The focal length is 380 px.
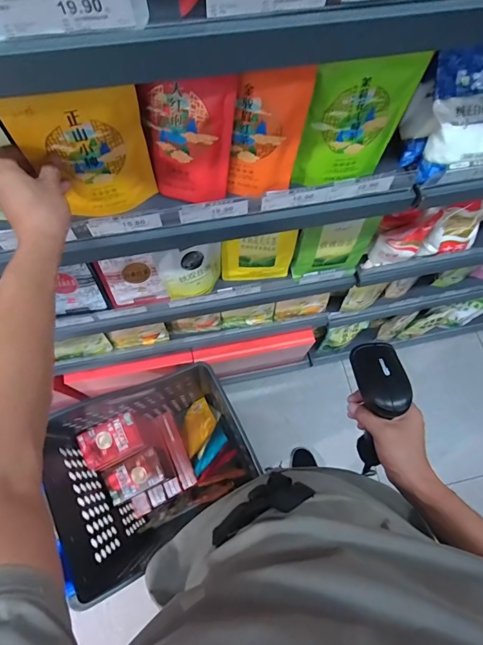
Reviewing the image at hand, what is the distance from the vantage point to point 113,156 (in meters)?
0.481

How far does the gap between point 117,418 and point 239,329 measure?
42.0 centimetres

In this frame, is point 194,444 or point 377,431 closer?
point 377,431

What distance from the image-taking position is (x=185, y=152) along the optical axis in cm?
50.7

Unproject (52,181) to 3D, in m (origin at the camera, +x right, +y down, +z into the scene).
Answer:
(-0.211, -0.157, 0.428)

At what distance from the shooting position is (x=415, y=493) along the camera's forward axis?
0.456m

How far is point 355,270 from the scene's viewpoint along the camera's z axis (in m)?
0.884

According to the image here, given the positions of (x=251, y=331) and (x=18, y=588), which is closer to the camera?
(x=18, y=588)

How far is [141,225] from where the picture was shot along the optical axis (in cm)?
55.0

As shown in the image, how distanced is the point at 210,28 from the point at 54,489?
88.1cm

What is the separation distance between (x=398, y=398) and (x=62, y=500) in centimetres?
75.7

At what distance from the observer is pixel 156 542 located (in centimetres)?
104.3

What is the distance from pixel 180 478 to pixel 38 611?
40.87 inches

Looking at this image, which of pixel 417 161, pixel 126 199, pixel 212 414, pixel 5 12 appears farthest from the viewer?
pixel 212 414

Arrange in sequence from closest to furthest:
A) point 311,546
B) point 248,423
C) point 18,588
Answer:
point 18,588 → point 311,546 → point 248,423

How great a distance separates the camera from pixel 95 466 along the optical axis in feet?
3.355

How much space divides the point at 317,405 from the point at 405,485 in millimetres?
1008

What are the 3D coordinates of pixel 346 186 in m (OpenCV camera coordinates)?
(0.154, -0.200, 0.565)

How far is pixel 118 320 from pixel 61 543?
46.3cm

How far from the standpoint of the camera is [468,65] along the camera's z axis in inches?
20.36

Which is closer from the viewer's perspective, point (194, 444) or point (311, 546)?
point (311, 546)

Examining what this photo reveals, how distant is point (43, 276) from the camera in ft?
1.284

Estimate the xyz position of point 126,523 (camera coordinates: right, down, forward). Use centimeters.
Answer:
(-32.7, 57.1, 109.2)
